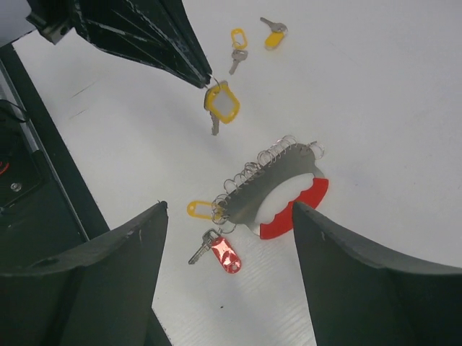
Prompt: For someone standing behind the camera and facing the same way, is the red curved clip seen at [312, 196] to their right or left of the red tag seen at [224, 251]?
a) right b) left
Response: a)

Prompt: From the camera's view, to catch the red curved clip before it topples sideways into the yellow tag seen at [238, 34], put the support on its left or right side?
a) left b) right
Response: a)

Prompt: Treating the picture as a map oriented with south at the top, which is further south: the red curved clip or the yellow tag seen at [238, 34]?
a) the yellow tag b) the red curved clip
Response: a)

